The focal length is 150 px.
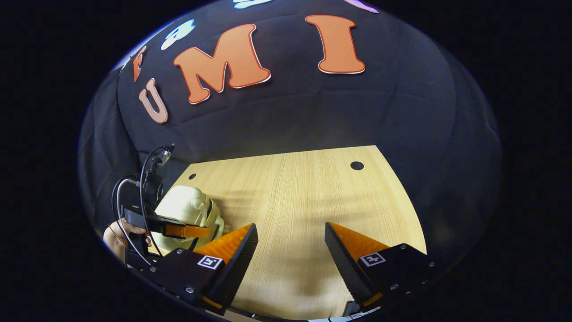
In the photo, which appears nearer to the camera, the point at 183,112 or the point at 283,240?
the point at 283,240

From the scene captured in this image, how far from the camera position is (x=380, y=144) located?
57.5cm

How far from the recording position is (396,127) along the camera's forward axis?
0.481 meters

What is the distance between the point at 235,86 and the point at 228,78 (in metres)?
0.051

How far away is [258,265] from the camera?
0.961 feet

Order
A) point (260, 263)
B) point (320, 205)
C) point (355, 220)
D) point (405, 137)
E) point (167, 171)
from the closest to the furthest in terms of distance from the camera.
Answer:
point (260, 263), point (355, 220), point (320, 205), point (405, 137), point (167, 171)

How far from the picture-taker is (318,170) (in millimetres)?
555

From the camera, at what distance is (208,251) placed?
0.281 feet

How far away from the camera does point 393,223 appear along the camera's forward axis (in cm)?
30.2

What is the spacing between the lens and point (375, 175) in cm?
46.6

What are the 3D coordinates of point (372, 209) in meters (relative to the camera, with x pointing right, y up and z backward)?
(0.261, -0.154, -0.364)

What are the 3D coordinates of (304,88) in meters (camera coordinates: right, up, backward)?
(0.062, 0.300, -0.427)

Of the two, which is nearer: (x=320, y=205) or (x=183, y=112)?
(x=320, y=205)

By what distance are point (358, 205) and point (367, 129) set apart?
0.363 metres

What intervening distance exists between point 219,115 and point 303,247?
0.623 meters

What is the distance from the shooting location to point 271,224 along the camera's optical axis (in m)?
0.402

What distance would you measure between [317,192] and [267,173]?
23.6 centimetres

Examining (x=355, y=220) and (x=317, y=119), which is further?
(x=317, y=119)

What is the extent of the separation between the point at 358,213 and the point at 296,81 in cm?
51.6

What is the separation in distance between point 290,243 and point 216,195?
391 millimetres

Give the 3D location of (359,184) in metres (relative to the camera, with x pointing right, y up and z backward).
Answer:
(0.255, -0.077, -0.453)

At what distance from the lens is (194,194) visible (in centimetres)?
33.7

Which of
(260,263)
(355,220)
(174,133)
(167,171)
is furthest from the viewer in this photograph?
(167,171)
